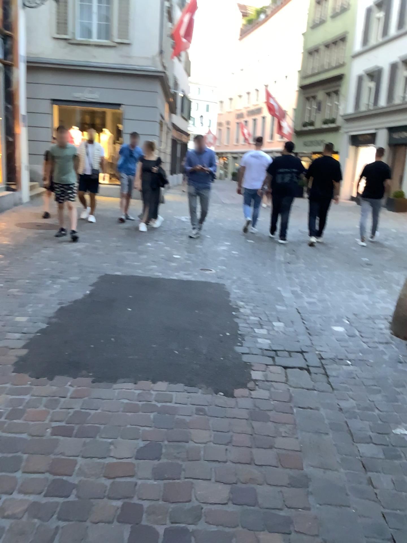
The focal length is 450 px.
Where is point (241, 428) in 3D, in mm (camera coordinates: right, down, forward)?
(187, 782, 2178)

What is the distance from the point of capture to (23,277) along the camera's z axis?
438 centimetres

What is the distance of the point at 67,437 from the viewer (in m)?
2.01

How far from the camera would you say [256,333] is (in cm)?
343

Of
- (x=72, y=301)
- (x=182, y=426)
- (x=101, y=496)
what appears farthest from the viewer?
(x=72, y=301)

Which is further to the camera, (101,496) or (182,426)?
(182,426)

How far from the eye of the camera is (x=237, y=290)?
14.8 feet

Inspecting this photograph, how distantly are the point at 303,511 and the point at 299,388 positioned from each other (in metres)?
0.97

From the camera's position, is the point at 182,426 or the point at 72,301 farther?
the point at 72,301

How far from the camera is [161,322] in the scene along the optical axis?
11.4 feet

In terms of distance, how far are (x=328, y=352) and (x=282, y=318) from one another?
2.26 ft

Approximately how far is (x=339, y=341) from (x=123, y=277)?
225 cm

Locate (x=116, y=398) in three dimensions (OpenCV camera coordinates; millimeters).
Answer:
(-446, 690, 2348)

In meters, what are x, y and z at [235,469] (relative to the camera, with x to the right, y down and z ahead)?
(0.14, 0.85, 1.89)

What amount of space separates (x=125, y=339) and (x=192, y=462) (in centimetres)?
134

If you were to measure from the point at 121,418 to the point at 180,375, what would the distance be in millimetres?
562

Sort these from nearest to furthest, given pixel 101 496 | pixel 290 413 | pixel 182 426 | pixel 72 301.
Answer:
pixel 101 496 < pixel 182 426 < pixel 290 413 < pixel 72 301

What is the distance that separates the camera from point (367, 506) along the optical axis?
5.76 ft

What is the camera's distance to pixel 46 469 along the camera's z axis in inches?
71.0

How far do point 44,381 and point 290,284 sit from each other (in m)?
3.01

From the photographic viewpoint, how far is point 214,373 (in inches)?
108

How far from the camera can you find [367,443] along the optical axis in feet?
7.08
